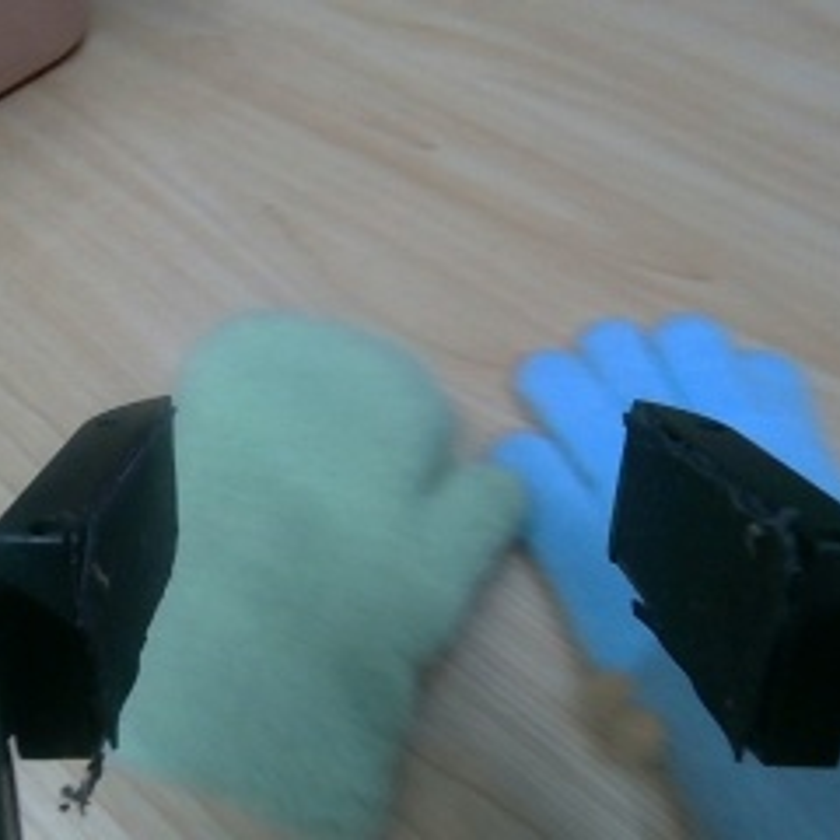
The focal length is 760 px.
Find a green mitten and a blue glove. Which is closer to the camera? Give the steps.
Green mitten: at (344, 537), depth ≈ 16.1 cm
Blue glove: at (673, 365), depth ≈ 19.9 cm
Compare the depths: 16.1 < 19.9
Answer: green mitten
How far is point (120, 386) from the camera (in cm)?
20.9
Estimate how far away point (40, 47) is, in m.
0.281
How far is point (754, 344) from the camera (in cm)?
21.4
